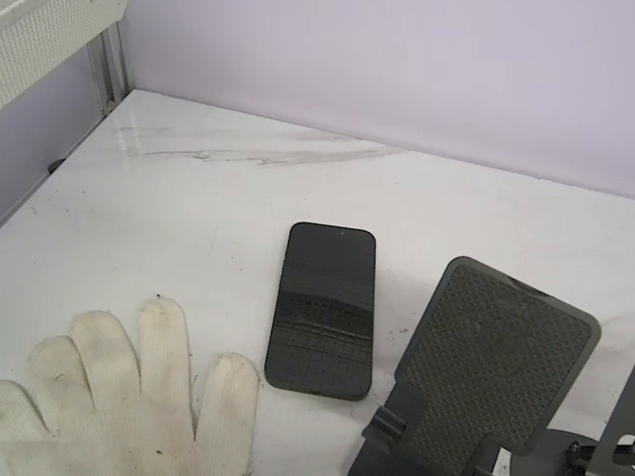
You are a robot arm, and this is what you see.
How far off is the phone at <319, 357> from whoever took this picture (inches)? 12.9 in, roughly.
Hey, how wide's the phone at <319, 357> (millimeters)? Probably around 73 mm.
